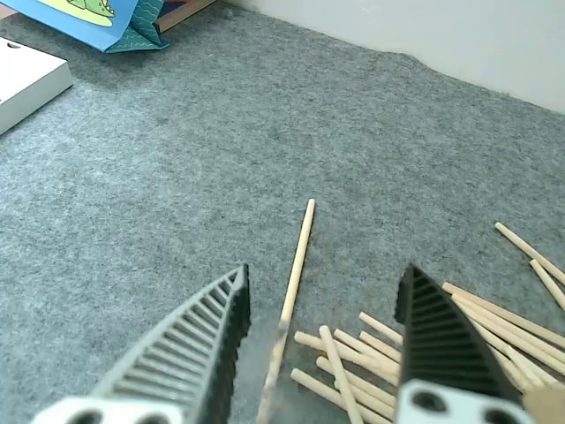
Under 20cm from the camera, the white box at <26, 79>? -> no
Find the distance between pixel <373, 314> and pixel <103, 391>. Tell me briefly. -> Straight line: 18.1cm.
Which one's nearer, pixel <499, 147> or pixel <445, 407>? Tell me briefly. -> It's pixel <445, 407>.
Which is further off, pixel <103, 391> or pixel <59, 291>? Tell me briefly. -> Pixel <59, 291> is more distant.
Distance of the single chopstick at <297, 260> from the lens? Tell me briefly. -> Its depth is about 24.7cm.
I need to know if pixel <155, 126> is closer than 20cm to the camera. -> no
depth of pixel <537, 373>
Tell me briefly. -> I'd estimate 21.5cm.
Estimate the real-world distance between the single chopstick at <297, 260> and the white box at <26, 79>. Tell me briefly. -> About 24.8cm apart.
